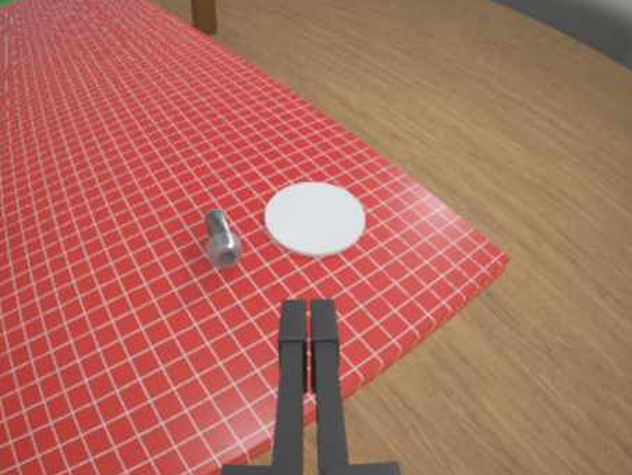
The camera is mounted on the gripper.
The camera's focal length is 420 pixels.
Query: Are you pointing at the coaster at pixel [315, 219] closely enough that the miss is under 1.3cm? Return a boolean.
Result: false
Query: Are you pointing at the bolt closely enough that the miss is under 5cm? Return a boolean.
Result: false
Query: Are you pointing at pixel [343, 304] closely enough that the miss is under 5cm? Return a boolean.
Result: false
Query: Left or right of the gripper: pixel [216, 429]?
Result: left
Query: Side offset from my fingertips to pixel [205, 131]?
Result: left 12.8cm
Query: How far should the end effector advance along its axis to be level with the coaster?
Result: 24.3cm
